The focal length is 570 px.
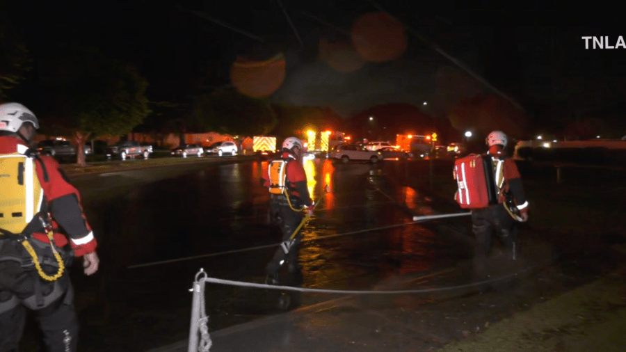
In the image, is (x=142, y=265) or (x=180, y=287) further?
(x=142, y=265)

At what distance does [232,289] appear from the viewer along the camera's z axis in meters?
6.98

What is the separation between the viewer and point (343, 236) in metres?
11.1

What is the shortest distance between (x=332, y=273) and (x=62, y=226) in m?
4.66

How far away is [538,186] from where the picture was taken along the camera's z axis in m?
20.5

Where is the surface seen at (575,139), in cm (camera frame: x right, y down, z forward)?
(2302, -320, 4988)

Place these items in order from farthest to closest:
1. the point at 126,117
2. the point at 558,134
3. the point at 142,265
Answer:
the point at 558,134, the point at 126,117, the point at 142,265

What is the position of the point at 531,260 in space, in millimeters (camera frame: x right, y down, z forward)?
(3118, 1204, 8109)

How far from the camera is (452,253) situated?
9.27 m

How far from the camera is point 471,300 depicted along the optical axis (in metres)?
6.31

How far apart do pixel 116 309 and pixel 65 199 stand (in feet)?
9.41

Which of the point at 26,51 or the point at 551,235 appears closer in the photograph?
the point at 551,235

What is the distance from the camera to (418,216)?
541 inches

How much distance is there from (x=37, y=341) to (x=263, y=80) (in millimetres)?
58611

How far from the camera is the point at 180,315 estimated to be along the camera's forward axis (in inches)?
238

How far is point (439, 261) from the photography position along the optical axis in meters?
8.63

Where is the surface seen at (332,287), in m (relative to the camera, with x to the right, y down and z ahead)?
(0.25, 1.40, 7.14)

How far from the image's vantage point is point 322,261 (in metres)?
8.67

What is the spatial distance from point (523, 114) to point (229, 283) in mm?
29977

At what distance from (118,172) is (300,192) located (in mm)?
26117

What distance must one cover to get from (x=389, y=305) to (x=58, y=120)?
90.0ft

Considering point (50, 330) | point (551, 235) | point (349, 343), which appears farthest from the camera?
point (551, 235)

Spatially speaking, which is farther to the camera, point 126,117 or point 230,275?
point 126,117
